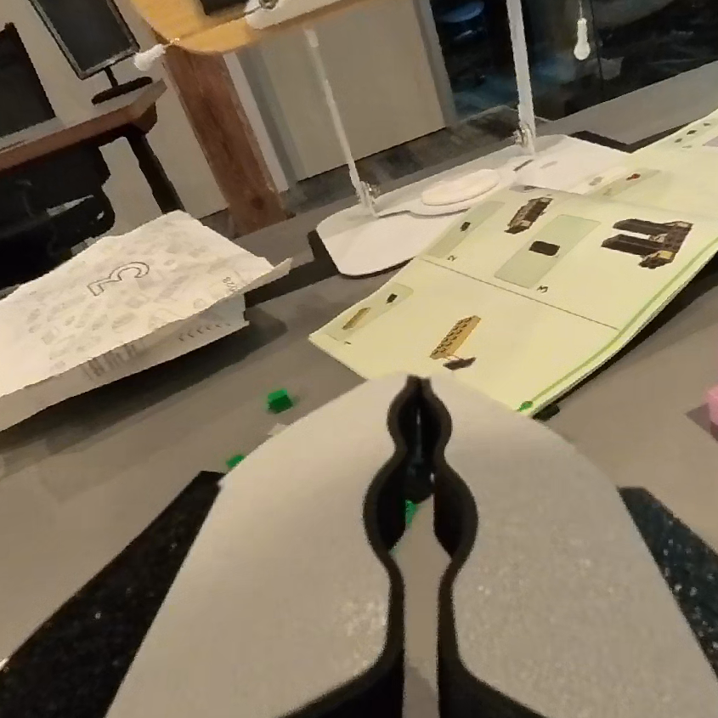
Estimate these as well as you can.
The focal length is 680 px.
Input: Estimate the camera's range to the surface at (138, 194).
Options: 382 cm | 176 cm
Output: 382 cm
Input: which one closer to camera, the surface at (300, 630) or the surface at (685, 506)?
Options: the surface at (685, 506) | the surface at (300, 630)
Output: the surface at (300, 630)
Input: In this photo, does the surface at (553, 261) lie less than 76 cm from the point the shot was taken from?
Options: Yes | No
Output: Yes
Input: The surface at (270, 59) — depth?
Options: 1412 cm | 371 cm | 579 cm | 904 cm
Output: 371 cm
